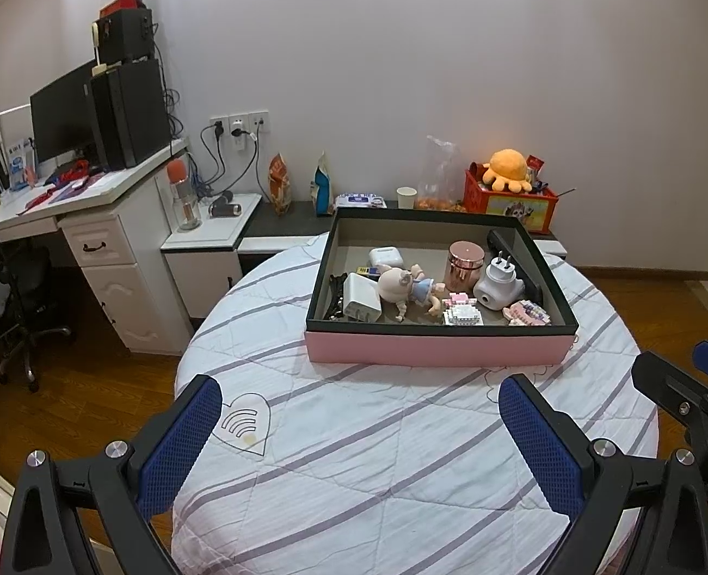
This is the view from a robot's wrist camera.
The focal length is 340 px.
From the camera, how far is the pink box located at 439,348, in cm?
Estimated at 32.0 cm.
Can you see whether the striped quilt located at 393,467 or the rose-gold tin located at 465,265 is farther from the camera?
The rose-gold tin is further away.
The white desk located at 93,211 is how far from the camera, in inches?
That's 31.3 in.
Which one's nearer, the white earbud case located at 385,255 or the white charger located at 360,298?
The white charger is the nearer one.
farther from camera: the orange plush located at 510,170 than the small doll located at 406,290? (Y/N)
Y
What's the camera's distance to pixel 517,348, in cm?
Roughly 31.3 cm from the viewpoint.
